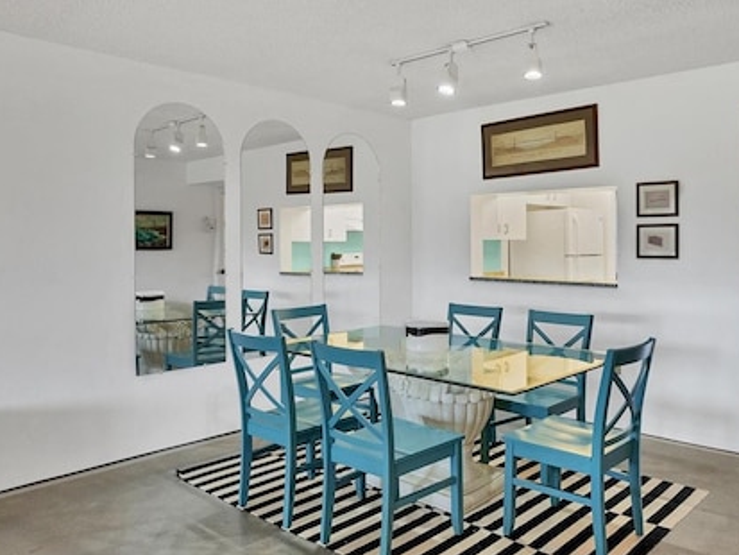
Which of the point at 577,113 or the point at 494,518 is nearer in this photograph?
the point at 494,518

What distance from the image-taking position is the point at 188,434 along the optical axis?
4.30 metres

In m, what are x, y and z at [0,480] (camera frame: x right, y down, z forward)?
(-1.95, 1.08, 3.58)

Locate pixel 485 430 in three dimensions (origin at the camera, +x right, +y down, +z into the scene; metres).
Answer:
(0.67, 0.87, 3.51)

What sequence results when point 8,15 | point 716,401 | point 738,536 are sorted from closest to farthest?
point 738,536
point 8,15
point 716,401

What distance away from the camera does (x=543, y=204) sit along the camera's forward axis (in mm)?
4794

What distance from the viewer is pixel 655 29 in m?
3.08

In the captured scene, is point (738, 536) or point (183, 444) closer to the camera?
point (738, 536)

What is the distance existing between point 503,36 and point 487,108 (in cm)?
179

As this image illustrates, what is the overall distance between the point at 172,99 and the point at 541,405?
300cm

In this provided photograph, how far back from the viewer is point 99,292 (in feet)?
12.7

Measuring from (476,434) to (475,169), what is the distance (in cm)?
252

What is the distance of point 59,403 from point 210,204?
1532mm

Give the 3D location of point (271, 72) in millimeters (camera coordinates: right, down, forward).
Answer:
(-642, -1366, 4131)

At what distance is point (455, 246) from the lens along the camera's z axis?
211 inches

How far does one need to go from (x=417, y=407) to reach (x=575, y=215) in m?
2.13

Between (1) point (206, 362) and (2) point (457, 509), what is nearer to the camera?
(2) point (457, 509)

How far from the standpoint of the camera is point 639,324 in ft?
13.7

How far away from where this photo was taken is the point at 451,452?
9.16 ft

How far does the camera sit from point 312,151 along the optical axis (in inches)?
194

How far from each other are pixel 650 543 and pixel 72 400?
319 centimetres

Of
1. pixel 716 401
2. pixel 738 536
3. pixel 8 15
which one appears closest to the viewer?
pixel 738 536

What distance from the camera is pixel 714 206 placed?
3.75 m
